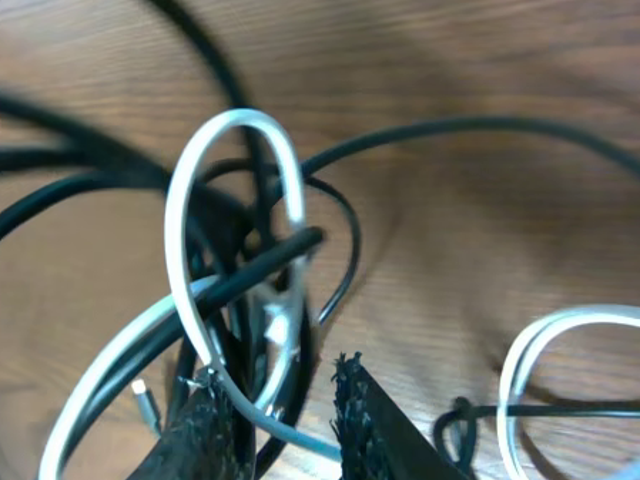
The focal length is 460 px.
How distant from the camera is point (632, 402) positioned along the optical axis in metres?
0.193

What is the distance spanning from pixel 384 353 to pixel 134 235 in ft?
0.671

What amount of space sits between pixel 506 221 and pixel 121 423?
0.880ft

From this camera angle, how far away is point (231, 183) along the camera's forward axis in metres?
0.305

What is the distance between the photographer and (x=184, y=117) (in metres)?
0.338

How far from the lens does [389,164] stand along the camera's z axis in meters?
0.259

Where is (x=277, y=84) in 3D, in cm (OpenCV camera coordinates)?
(-2.9, -10.3, 30.6)

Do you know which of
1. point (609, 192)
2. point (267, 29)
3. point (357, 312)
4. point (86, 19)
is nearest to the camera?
point (609, 192)

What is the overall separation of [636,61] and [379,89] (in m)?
0.118

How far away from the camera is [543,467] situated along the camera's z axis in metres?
0.200

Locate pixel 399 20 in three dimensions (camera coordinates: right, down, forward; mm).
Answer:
(46, -128, 276)

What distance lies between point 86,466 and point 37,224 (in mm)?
213

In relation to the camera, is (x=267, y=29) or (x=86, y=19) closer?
(x=267, y=29)

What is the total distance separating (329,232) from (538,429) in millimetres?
135

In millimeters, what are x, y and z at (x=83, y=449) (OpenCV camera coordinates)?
(-168, 149, 311)

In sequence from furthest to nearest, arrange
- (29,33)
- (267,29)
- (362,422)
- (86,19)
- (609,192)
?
1. (29,33)
2. (86,19)
3. (267,29)
4. (609,192)
5. (362,422)

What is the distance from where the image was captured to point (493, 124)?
24.0 centimetres

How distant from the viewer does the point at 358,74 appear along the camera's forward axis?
280 millimetres

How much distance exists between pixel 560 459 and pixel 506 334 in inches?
2.08

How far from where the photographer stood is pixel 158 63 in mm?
364

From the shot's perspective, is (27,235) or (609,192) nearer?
(609,192)

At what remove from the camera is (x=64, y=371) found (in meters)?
0.335

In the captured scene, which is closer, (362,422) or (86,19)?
(362,422)
